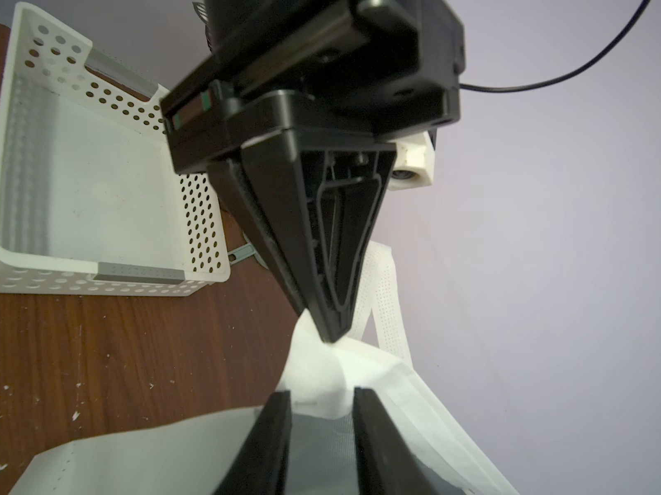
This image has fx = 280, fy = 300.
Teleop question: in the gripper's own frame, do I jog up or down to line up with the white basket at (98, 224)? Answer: Go down.
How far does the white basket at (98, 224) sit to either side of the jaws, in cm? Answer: Should be 27.8 cm left.
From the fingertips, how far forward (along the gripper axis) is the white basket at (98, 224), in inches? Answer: Estimated 10.7 in.
